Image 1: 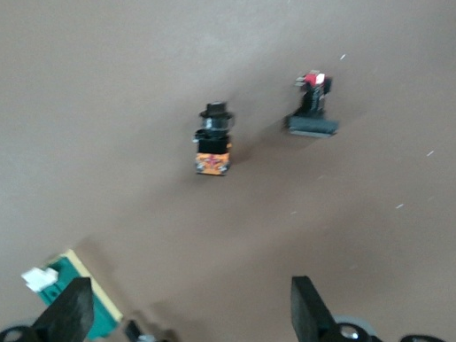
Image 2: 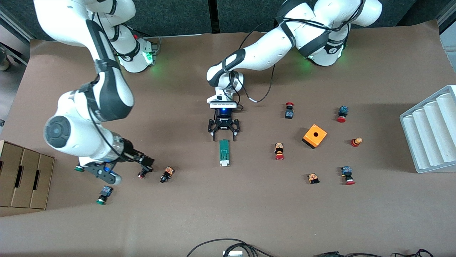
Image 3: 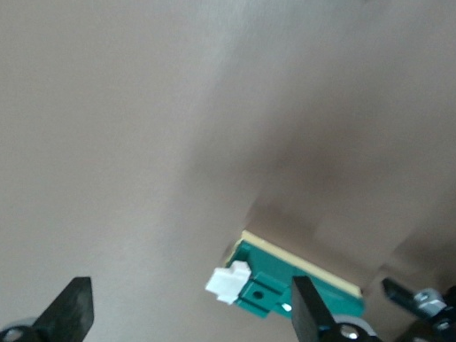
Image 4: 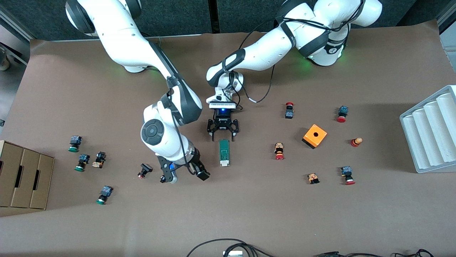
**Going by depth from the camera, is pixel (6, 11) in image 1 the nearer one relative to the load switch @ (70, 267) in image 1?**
yes

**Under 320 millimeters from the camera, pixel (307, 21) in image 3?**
yes

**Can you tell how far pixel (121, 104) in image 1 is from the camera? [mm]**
381 millimeters

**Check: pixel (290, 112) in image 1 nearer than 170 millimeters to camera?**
no

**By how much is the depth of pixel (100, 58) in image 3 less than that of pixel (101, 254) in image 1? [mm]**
168 millimeters

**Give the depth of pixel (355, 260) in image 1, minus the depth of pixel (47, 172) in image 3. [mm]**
108 millimeters

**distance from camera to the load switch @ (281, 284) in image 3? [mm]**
274 millimeters

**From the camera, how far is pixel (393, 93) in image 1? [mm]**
364 millimeters

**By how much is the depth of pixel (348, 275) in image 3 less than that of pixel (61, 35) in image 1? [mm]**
47 millimeters

